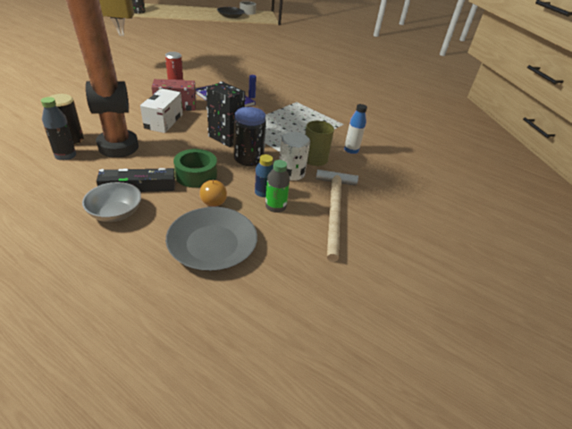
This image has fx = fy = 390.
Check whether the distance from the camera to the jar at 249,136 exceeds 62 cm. yes
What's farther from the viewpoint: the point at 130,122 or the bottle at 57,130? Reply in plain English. The point at 130,122 is further.
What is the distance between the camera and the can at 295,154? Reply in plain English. Somewhere near 97.4 cm.
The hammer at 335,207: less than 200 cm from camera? yes
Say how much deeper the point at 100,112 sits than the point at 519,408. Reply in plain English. Something like 33.8 cm.
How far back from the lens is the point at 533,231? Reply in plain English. Looks like 97.4 cm.
